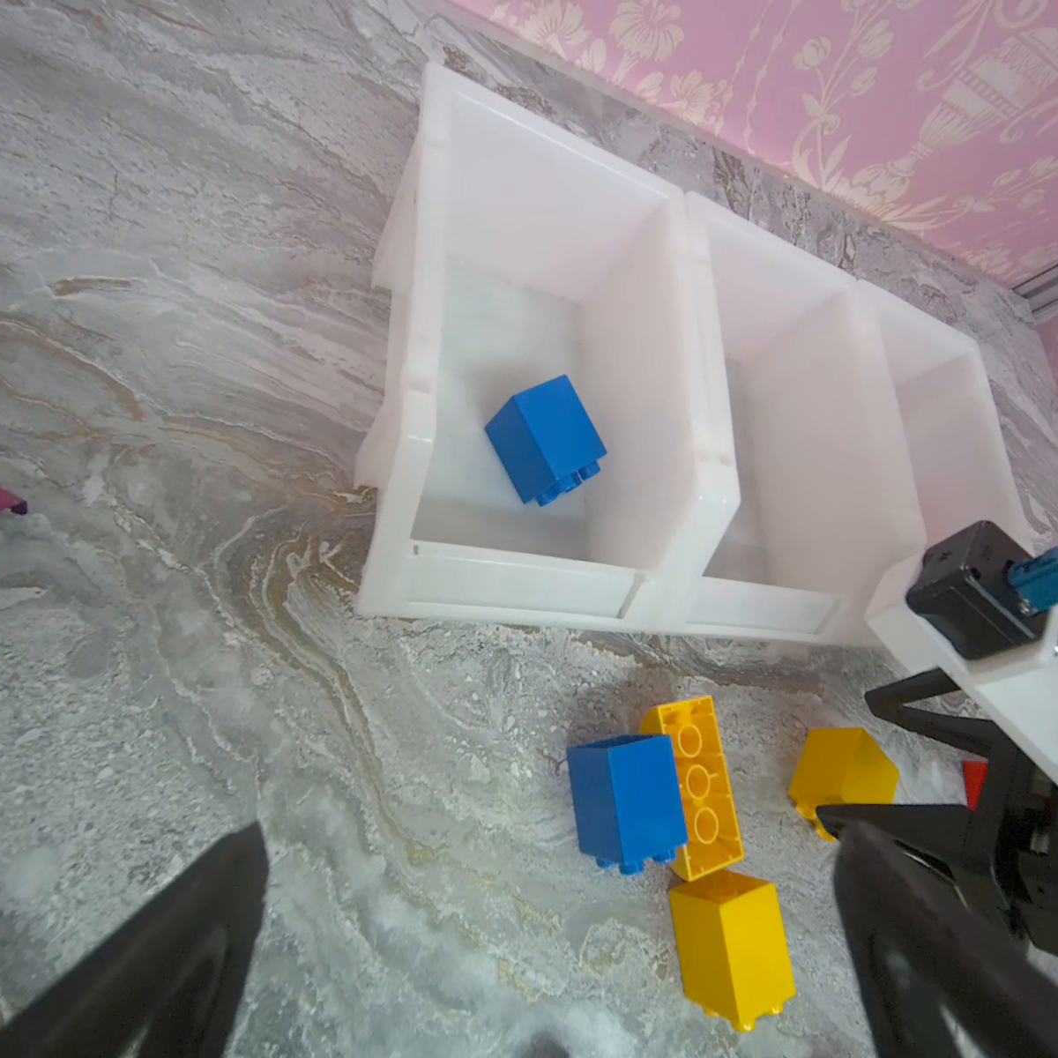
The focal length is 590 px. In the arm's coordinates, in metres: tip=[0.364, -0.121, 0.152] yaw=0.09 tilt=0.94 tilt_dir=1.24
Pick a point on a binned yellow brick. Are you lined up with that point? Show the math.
Binned yellow brick: pixel (712, 850)
Spot straight below the gripper: (356, 803)
Gap right in the picture ≈ 0.146 m
Gap up in the picture ≈ -0.020 m
Picture right, in the arm's axes = (cos(yaw), sin(yaw)) = (cos(0.09), sin(0.09)) = (0.996, 0.090)
Picture up, in the arm's axes = (-sin(yaw), cos(yaw)) = (-0.090, 0.996)
Move = gap right × picture right + gap up × picture up = 0.146 × (0.996, 0.090) + (-0.020) × (-0.090, 0.996) = (0.147, -0.007) m
Goal = tip + move = (0.364, -0.121) + (0.147, -0.007) = (0.511, -0.128) m
Length of the move = √(0.147² + (-0.007)²) = 0.147 m
Lined up (within 0.02 m)? 0.147 ≥ 0.02, so no
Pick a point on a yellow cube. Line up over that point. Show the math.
Yellow cube: pixel (730, 931)
Spot straight below the gripper: (356, 803)
Gap right in the picture ≈ 0.140 m
Gap up in the picture ≈ -0.045 m
Picture right, in the arm's axes = (cos(yaw), sin(yaw)) = (cos(0.09), sin(0.09)) = (0.996, 0.090)
Picture up, in the arm's axes = (-sin(yaw), cos(yaw)) = (-0.090, 0.996)
Move = gap right × picture right + gap up × picture up = 0.140 × (0.996, 0.090) + (-0.045) × (-0.090, 0.996) = (0.143, -0.032) m
Goal = tip + move = (0.364, -0.121) + (0.143, -0.032) = (0.507, -0.153) m
Length of the move = √(0.143² + (-0.032)²) = 0.147 m
Lined up to begin with (within 0.02 m)? 0.147 ≥ 0.02, so no
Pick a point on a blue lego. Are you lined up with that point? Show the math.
Blue lego: pixel (542, 435)
Spot straight below the gripper: (356, 803)
Gap right in the picture ≈ 0.053 m
Gap up in the picture ≈ 0.133 m
Picture right, in the arm's axes = (cos(yaw), sin(yaw)) = (cos(0.09), sin(0.09)) = (0.996, 0.090)
Picture up, in the arm's axes = (-sin(yaw), cos(yaw)) = (-0.090, 0.996)
Move = gap right × picture right + gap up × picture up = 0.053 × (0.996, 0.090) + 0.133 × (-0.090, 0.996) = (0.041, 0.137) m
Goal = tip + move = (0.364, -0.121) + (0.041, 0.137) = (0.405, 0.016) m
Length of the move = √(0.041² + 0.137²) = 0.143 m
Lined up (within 0.02 m)? 0.143 ≥ 0.02, so no
